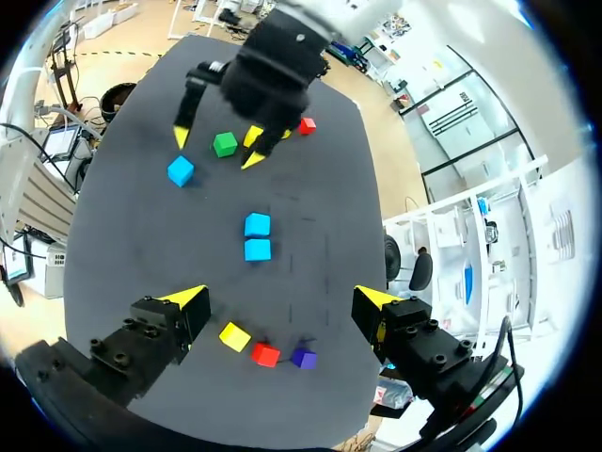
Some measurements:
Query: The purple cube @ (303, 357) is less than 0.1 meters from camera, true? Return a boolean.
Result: false
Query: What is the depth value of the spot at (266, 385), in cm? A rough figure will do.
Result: 25 centimeters.
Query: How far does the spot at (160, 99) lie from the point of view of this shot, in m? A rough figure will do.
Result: Approximately 0.28 meters.
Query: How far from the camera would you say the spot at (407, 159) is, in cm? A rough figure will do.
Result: About 277 centimeters.
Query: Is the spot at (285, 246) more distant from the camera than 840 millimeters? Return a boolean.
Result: false
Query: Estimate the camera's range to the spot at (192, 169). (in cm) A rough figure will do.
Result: Close to 27 centimeters.
